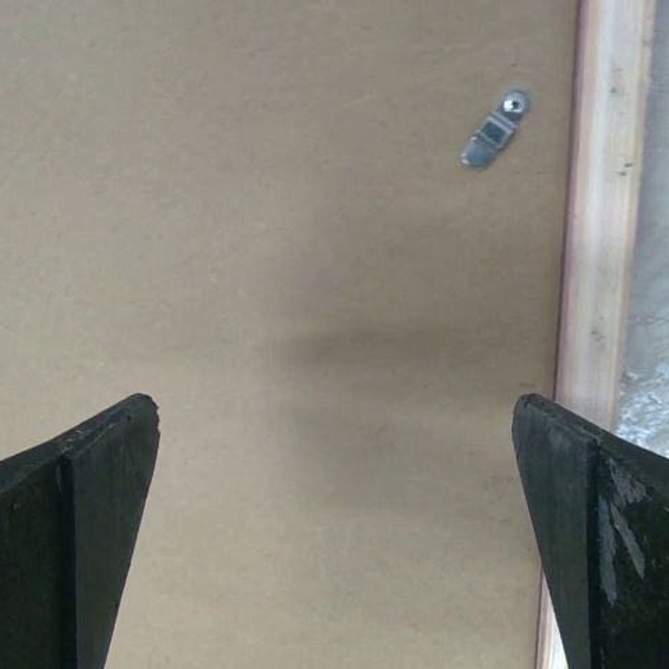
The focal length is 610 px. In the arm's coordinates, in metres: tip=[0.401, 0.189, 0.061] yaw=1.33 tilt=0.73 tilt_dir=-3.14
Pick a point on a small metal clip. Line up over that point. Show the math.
Small metal clip: pixel (492, 135)
Going straight down, the gripper lands at: (367, 365)
Gap right in the picture ≈ 0.035 m
Gap up in the picture ≈ 0.069 m
Picture right, in the arm's axes = (cos(yaw), sin(yaw)) = (cos(1.33), sin(1.33)) = (0.238, 0.971)
Picture up, in the arm's axes = (-sin(yaw), cos(yaw)) = (-0.971, 0.238)
Move = gap right × picture right + gap up × picture up = 0.035 × (0.238, 0.971) + 0.069 × (-0.971, 0.238) = (-0.059, 0.050) m
Goal = tip + move = (0.401, 0.189) + (-0.059, 0.050) = (0.342, 0.239) m
Length of the move = √((-0.059)² + 0.050²) = 0.077 m
Already lined up (within 0.02 m)? 0.077 ≥ 0.02, so no
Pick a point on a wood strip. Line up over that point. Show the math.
Wood strip: pixel (615, 56)
Going straight down, the gripper lands at: (367, 365)
Gap right in the picture ≈ 0.067 m
Gap up in the picture ≈ 0.088 m
Picture right, in the arm's axes = (cos(yaw), sin(yaw)) = (cos(1.33), sin(1.33)) = (0.238, 0.971)
Picture up, in the arm's axes = (-sin(yaw), cos(yaw)) = (-0.971, 0.238)
Move = gap right × picture right + gap up × picture up = 0.067 × (0.238, 0.971) + 0.088 × (-0.971, 0.238) = (-0.070, 0.086) m
Goal = tip + move = (0.401, 0.189) + (-0.070, 0.086) = (0.331, 0.275) m
Length of the move = √((-0.070)² + 0.086²) = 0.111 m
Already lined up (within 0.02 m)? 0.111 ≥ 0.02, so no
